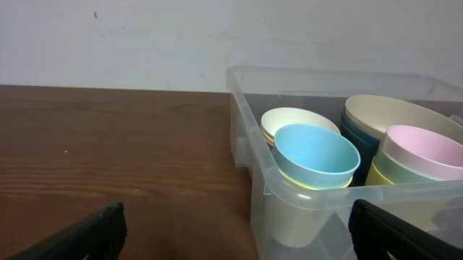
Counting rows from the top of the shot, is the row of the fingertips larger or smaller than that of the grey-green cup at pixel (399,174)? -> Larger
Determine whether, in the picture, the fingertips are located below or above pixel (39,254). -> Above
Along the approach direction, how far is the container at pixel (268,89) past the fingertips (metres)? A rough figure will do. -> 0.32
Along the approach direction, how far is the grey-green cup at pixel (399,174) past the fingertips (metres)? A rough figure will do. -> 0.11
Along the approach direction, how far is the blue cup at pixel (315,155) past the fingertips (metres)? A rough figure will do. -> 0.14
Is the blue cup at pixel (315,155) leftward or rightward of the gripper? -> right
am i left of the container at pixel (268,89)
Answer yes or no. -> Yes
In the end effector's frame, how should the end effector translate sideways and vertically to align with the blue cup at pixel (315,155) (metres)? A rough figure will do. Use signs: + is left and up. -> (-0.09, -0.06)
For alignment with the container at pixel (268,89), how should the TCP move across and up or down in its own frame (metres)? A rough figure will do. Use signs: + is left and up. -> (-0.06, -0.04)
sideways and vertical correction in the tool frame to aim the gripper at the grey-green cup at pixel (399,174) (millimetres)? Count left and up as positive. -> (-161, -64)
